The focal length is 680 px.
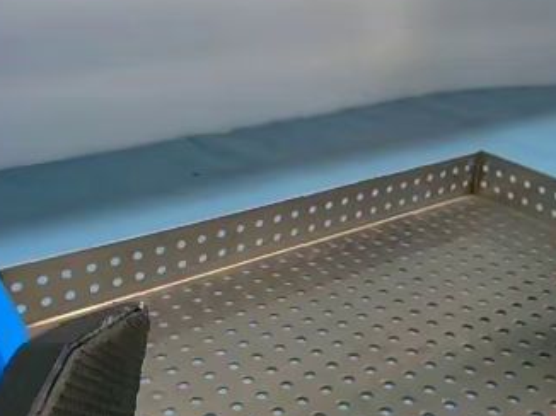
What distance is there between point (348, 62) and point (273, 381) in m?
0.467

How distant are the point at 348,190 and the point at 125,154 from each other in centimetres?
23.0

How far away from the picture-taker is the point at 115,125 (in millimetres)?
623

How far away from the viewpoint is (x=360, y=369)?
1.191 feet

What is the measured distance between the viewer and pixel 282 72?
2.298ft

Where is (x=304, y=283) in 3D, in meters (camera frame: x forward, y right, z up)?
(0.444, 0.018, -0.050)

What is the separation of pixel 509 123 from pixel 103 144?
44.9cm

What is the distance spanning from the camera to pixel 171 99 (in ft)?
2.114

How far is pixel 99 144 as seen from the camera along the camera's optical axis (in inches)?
24.44

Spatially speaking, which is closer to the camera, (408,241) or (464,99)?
(408,241)

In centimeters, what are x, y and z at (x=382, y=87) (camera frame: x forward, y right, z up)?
(79.2, 12.3, 14.0)

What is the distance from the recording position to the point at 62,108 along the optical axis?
0.591 metres

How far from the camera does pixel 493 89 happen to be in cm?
88.8

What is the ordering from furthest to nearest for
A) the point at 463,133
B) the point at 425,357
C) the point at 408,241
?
1. the point at 463,133
2. the point at 408,241
3. the point at 425,357

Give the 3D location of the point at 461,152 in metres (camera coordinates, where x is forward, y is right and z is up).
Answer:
(0.669, 0.182, 0.055)

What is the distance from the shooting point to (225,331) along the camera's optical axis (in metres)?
0.394

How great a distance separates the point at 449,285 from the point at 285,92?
333mm

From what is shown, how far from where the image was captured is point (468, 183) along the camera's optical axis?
57.5 cm

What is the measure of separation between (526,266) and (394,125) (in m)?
0.300

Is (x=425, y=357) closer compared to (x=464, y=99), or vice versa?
(x=425, y=357)

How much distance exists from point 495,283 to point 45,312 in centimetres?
28.6

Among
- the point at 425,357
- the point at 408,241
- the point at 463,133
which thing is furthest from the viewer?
the point at 463,133

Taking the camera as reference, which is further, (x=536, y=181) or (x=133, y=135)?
(x=133, y=135)
